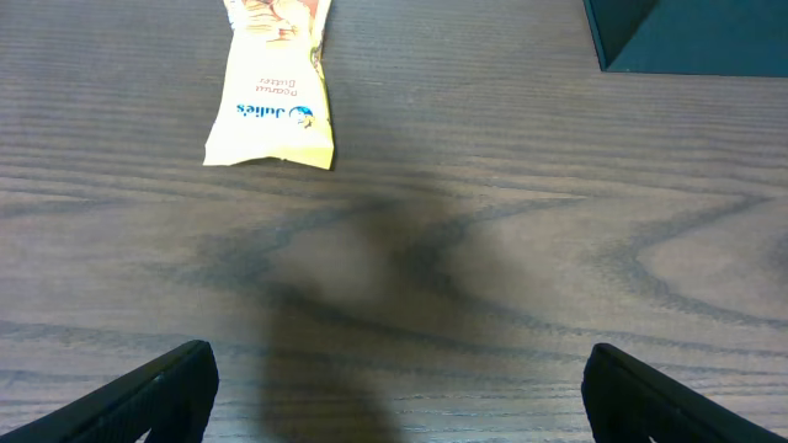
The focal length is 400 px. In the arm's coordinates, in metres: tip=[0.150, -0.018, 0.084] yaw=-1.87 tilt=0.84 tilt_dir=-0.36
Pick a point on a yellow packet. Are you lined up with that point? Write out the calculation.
Yellow packet: pixel (272, 123)
Where the gripper would land if lowered vertically: (379, 372)
Error right in the picture: about -0.059 m
Error up in the picture: about 0.119 m
Picture right, in the arm's axes = (cos(yaw), sin(yaw)) = (cos(-1.87), sin(-1.87)) = (-0.295, -0.956)
Picture up, in the arm's axes = (-sin(yaw), cos(yaw)) = (0.956, -0.295)
Move = error right * picture right + error up * picture up = -0.059 * (-0.295, -0.956) + 0.119 * (0.956, -0.295) = (0.131, 0.021) m
Target = tip + move = (0.150, -0.018) + (0.131, 0.021) = (0.281, 0.003) m
Length of the move = sqrt(0.131^2 + 0.021^2) = 0.133 m
Lined up (within 0.02 m)? 0.133 >= 0.02, so no
